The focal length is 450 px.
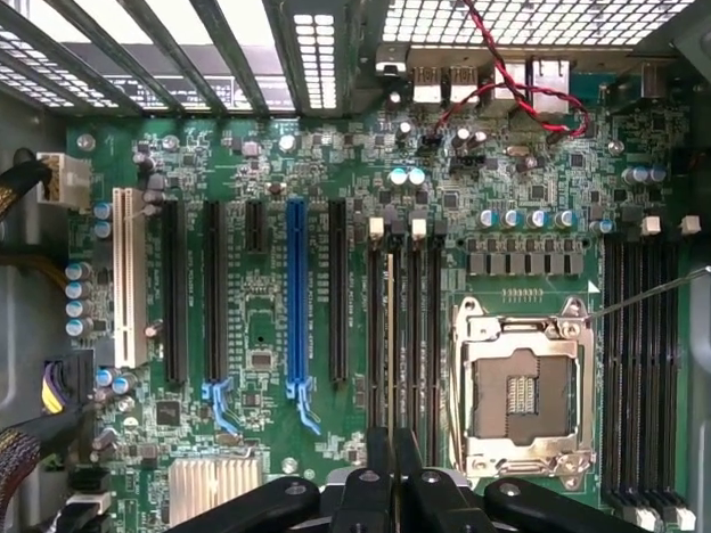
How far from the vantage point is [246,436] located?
9.03 inches

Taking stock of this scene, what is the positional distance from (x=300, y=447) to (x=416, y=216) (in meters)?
0.133

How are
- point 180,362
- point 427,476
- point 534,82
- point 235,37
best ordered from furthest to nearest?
point 180,362 > point 534,82 > point 235,37 > point 427,476

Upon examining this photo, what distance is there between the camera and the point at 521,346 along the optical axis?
0.230m

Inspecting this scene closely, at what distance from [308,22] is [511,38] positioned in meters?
0.097

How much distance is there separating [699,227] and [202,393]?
255 millimetres

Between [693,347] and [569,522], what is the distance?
0.201 m

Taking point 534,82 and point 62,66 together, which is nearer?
point 62,66

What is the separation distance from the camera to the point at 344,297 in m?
0.224

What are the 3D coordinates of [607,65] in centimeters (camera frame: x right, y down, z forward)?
(11.9, -9.5, 21.1)

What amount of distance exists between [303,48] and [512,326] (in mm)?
164

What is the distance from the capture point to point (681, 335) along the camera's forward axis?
0.236 meters

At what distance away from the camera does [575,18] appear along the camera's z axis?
0.566 feet

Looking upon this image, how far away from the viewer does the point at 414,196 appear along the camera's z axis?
0.232 m

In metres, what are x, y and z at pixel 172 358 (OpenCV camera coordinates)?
(-0.091, 0.046, 0.221)

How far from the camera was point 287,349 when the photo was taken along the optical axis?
229 millimetres

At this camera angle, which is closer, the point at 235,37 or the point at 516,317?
the point at 235,37

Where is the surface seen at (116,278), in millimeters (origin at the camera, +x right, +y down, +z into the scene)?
(-113, 6, 211)

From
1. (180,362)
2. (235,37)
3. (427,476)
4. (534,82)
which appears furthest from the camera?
(180,362)

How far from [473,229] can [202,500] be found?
19.5cm

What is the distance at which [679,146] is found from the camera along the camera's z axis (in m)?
0.236

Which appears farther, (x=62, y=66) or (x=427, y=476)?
(x=62, y=66)

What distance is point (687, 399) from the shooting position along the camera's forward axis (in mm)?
236
